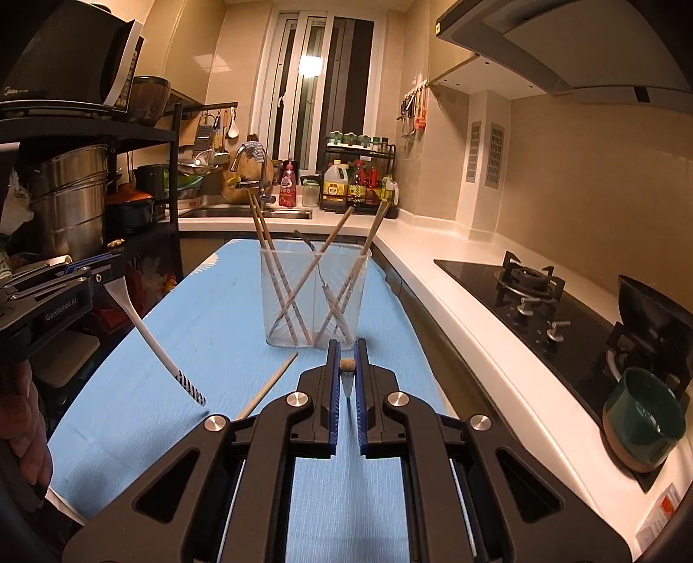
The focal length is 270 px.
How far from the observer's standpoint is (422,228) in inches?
46.95

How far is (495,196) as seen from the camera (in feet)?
3.339

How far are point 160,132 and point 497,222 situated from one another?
4.690 ft

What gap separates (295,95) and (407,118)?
751 millimetres

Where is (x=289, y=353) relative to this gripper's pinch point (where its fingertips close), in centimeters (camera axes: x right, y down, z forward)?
(-8.6, 6.9, 25.9)

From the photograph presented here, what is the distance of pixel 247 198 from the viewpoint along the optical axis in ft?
4.595

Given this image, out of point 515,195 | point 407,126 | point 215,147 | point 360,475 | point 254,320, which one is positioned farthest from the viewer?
point 215,147

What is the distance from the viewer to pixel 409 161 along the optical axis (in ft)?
3.983

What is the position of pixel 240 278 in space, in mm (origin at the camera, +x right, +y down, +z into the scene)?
(-258, -13, 614)

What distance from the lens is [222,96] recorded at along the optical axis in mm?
1193

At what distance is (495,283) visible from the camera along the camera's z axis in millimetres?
594

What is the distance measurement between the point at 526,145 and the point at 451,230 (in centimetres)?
56.0

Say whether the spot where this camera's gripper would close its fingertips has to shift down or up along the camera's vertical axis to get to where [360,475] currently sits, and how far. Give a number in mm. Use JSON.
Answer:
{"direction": "down", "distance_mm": 152}

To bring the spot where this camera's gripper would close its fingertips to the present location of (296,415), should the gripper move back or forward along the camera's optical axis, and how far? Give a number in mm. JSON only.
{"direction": "back", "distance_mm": 57}

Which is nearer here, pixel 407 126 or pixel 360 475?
pixel 360 475

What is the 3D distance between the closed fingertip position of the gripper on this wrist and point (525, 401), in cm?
25.5

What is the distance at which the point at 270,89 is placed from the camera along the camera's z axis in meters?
1.326

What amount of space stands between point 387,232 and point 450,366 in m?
0.691

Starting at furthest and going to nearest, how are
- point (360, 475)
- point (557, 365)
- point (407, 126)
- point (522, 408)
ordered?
point (407, 126)
point (557, 365)
point (522, 408)
point (360, 475)

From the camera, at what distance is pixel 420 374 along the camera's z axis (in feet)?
1.205

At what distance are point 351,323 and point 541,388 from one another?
294 millimetres

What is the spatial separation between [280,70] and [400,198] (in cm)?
118.1

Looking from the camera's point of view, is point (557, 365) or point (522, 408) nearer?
point (522, 408)

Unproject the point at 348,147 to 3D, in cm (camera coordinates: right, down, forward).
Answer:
(1.2, -74.1, 131.9)

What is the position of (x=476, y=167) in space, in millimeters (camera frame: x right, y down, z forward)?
(578, -516, 1002)

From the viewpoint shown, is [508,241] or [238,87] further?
[238,87]

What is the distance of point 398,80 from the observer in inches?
50.79
